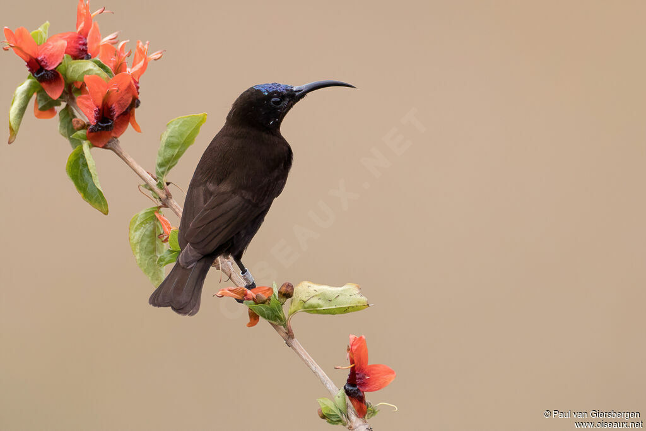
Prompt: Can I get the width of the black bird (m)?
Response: 0.041

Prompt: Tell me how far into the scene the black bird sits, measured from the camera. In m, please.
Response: 0.440

